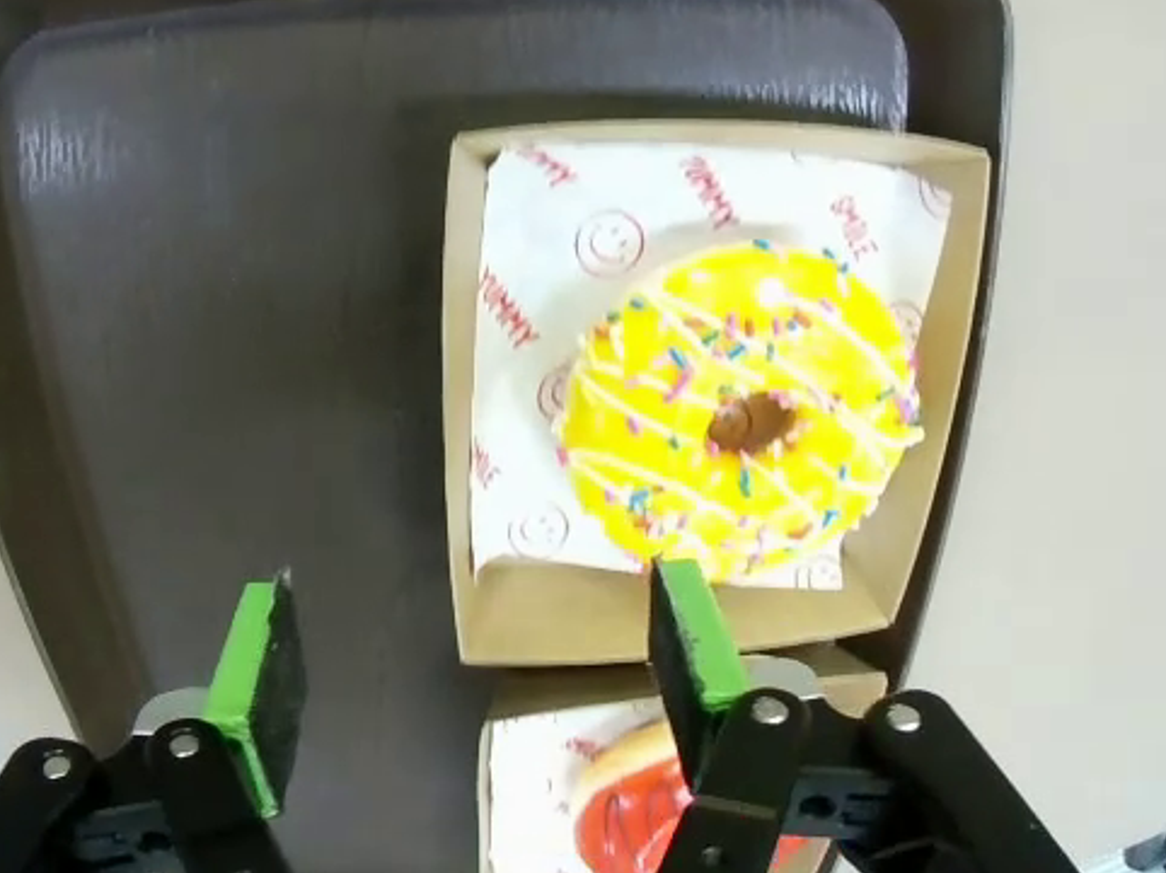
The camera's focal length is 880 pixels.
The span of the yellow donut near (739, 409) from edge to edge is 4 inches.
Measured point to point, the red donut near (618, 813) and the yellow donut near (739, 409) are 6 inches apart.
When the yellow donut near (739, 409) and the red donut near (618, 813) are compared by camera distance, the farther is the red donut.
